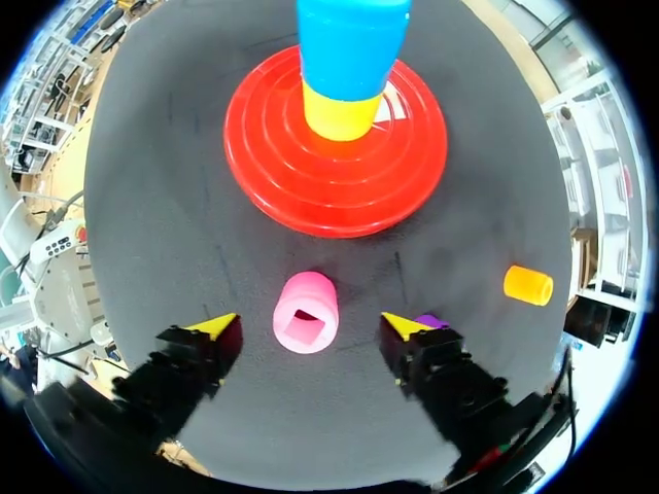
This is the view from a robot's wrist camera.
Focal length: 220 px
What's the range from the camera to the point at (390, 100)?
Depth: 0.125 meters.
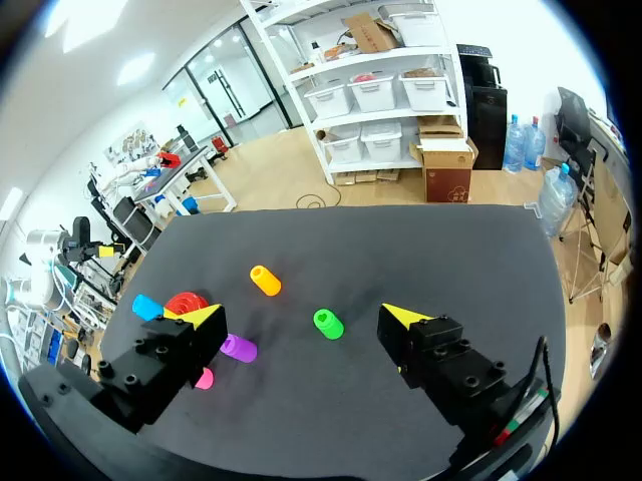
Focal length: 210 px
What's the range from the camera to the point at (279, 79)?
Depth: 3.205 meters.
